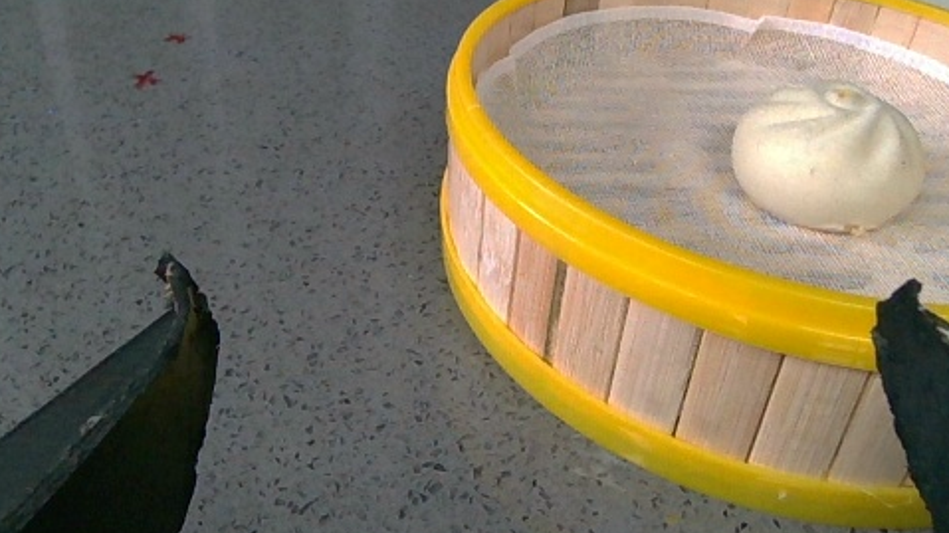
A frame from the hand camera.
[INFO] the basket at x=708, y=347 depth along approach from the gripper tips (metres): 0.057
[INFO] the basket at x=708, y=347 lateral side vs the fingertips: right
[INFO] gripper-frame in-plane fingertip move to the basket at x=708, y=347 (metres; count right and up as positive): 0.046, -0.058
